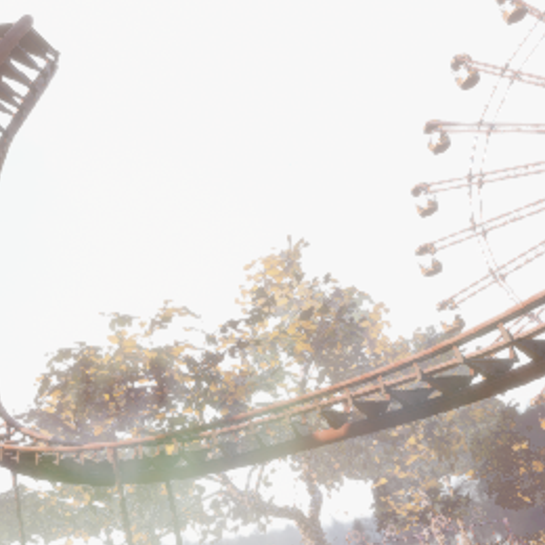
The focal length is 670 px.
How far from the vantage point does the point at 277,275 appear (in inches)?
2836

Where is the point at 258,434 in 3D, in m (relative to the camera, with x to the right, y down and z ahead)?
(-0.38, 3.82, 15.51)

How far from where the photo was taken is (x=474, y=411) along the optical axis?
7879 centimetres

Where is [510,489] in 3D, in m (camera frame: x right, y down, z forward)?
(26.27, 25.47, 81.63)

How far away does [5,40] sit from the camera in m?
17.0

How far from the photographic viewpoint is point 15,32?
17.6 meters

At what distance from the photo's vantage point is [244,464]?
16.0 meters

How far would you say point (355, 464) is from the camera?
8071cm

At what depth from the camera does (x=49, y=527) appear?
67679 mm

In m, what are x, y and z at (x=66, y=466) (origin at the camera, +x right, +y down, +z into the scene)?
(-5.57, 5.23, 16.90)

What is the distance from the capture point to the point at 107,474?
16945mm

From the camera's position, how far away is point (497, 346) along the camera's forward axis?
1535cm
